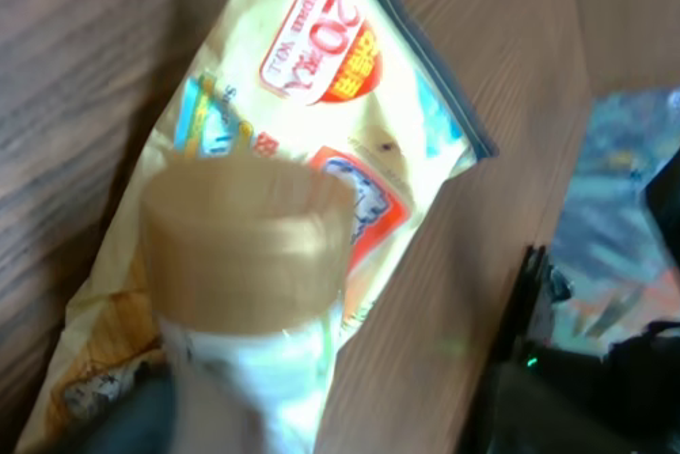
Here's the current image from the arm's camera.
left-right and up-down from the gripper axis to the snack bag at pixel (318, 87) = Left by 3mm / up by 47mm
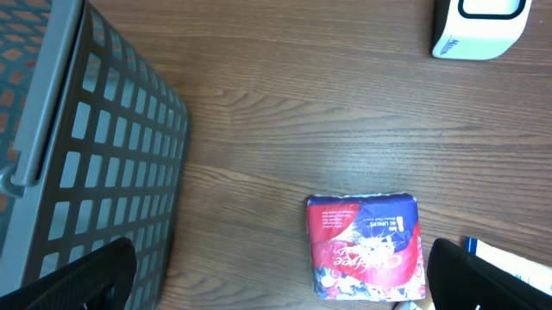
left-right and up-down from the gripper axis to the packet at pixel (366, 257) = Right by 107mm / down by 182mm
